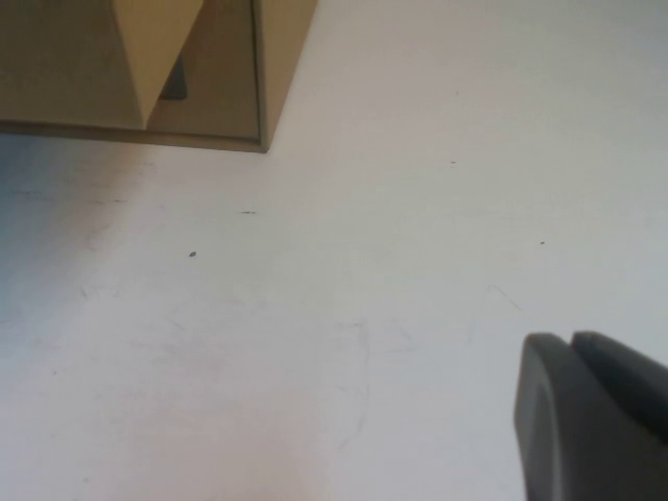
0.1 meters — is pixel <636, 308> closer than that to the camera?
no
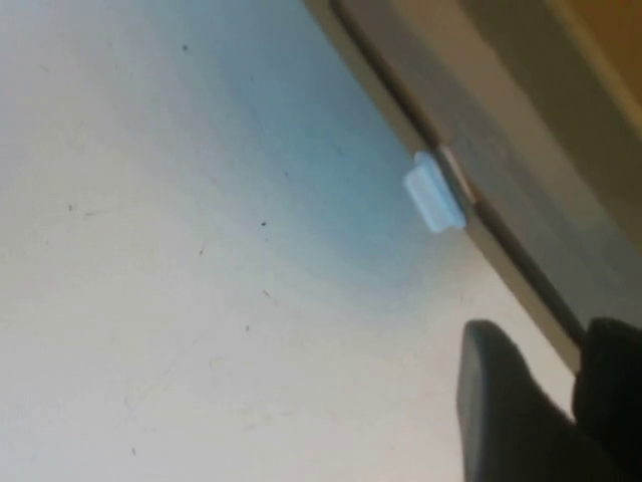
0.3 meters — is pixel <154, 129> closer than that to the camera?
no
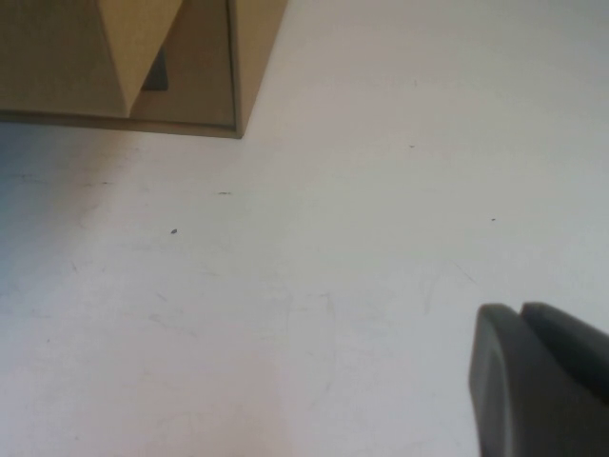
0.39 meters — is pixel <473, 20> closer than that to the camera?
no
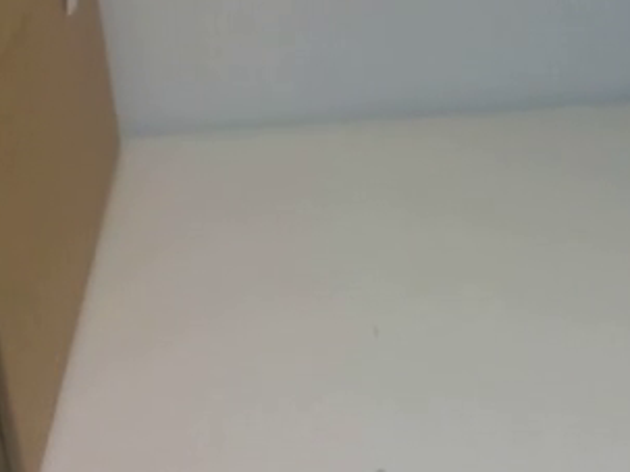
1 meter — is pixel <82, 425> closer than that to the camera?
yes
